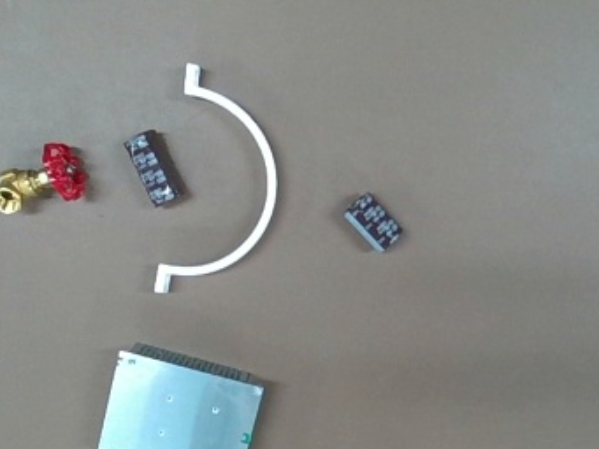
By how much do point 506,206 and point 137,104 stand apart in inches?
13.33

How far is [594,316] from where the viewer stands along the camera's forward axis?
624mm

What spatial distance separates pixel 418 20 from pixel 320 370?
1.055 feet

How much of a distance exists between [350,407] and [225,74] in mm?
322

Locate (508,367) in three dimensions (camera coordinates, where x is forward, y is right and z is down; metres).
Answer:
(0.625, 0.195, 0.134)

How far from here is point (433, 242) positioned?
0.617 meters

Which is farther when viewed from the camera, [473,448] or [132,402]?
[473,448]

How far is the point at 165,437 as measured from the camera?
589 mm

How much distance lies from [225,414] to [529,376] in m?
0.284

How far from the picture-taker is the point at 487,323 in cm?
62.3

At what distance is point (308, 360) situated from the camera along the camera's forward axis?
0.623 m

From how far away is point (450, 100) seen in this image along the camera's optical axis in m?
0.610

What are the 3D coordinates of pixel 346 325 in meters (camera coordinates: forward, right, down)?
(0.621, 0.043, 0.093)

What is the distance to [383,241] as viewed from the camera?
0.594 metres

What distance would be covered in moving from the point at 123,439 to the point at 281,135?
0.998 feet

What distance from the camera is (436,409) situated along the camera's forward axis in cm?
62.7

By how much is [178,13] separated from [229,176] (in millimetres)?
144

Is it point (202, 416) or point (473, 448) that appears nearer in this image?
point (202, 416)

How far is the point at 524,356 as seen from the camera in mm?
625

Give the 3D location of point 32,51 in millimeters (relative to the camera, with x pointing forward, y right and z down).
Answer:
(603, -231, -149)
